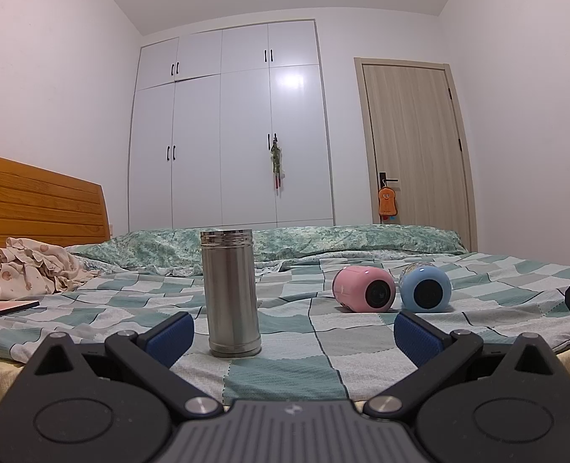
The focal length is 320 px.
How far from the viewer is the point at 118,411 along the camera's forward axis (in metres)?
0.052

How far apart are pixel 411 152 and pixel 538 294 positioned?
2215 mm

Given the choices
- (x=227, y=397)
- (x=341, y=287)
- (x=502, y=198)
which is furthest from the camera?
(x=502, y=198)

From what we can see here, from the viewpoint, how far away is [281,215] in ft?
7.948

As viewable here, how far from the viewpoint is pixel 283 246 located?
1237 millimetres

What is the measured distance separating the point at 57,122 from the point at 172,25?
1.691 m

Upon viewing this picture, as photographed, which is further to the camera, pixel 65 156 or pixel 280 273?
pixel 65 156

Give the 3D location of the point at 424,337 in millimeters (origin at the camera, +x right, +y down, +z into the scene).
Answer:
(53, 41, 107)

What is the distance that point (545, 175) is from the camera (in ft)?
4.647

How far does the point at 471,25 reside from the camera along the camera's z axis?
1859 millimetres

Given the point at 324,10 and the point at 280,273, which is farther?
the point at 324,10

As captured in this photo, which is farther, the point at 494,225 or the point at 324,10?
the point at 324,10

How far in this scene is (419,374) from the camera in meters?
0.070

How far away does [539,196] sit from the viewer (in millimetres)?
1498

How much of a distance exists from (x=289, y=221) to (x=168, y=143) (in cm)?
124.3

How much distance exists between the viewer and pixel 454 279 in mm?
644

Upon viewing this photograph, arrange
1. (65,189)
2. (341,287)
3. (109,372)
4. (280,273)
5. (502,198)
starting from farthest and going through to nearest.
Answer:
(502,198)
(65,189)
(280,273)
(341,287)
(109,372)

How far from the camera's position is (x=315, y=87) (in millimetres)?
2432

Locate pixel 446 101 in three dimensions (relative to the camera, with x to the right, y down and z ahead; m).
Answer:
(1.420, -1.163, 2.351)

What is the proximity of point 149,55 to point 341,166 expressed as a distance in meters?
2.178

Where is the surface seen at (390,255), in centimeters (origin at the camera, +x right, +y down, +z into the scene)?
(39.5, 8.9, 113.2)

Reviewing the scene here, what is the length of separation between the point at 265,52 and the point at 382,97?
1.094 metres

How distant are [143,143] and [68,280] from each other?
193.2 centimetres
